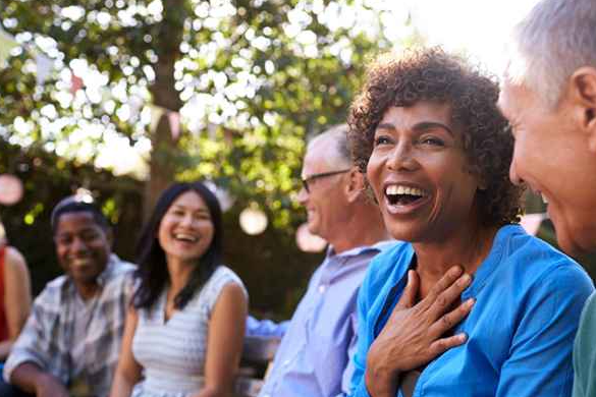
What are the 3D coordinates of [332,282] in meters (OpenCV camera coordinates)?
(0.12, 0.29, 2.94)

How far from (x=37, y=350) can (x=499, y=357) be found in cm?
299

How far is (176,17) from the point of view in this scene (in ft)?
20.0

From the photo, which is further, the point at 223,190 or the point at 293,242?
the point at 293,242

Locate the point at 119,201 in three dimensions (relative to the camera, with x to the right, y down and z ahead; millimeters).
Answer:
(-1792, 25, 8575)

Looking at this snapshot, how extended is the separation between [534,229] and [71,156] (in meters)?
4.57

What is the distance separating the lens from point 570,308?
69.4 inches

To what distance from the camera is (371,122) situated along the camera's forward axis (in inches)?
88.4

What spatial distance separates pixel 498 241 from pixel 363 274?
2.89 feet

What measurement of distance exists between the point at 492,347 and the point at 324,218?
1433mm

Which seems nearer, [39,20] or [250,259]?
[39,20]

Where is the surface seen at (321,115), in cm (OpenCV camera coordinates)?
(18, -64, 654)

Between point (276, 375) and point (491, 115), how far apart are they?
130 cm

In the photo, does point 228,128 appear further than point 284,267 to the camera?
No

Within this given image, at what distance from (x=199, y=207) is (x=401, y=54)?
1.77m

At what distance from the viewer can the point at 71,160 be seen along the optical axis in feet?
27.7

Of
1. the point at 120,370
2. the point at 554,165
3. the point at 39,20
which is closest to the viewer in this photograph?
the point at 554,165

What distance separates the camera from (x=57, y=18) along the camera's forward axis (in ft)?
21.1

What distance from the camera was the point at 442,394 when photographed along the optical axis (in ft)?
6.12

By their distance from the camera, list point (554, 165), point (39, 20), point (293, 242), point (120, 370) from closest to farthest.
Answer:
point (554, 165) → point (120, 370) → point (39, 20) → point (293, 242)

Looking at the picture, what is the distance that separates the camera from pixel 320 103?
21.8 ft

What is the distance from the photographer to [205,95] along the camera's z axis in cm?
662

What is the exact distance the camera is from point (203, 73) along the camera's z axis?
657cm
